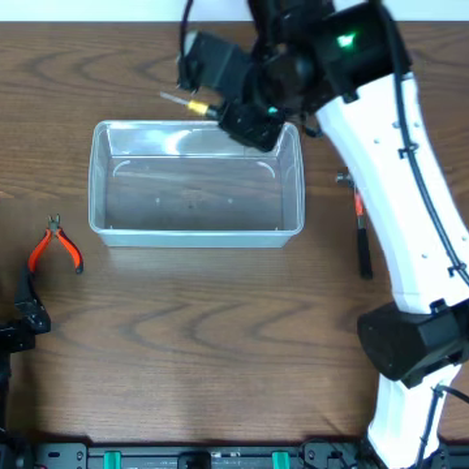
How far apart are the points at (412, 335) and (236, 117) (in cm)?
27.9
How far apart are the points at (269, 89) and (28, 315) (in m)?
0.380
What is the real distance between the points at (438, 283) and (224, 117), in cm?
27.1
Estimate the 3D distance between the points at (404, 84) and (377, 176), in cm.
7.2
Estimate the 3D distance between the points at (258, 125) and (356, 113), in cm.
18.4
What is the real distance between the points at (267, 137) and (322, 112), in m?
0.145
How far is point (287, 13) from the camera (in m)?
0.502
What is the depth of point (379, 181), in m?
0.457
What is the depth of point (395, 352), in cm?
49.7
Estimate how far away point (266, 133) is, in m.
0.626
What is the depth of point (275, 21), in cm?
52.4
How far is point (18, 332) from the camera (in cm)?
69.4
